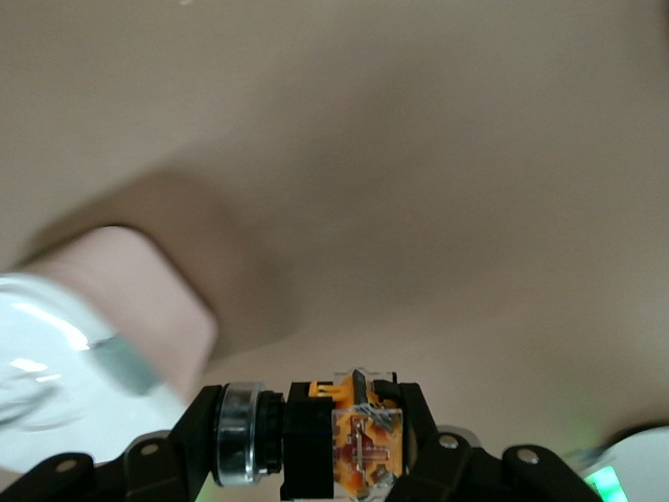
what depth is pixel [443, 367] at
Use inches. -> 20.0 in
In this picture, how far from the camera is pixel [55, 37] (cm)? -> 35.7 cm
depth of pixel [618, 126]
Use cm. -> 32.7 cm
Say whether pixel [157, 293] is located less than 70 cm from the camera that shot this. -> yes
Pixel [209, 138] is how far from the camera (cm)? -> 38.8 cm
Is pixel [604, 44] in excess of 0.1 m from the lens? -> yes
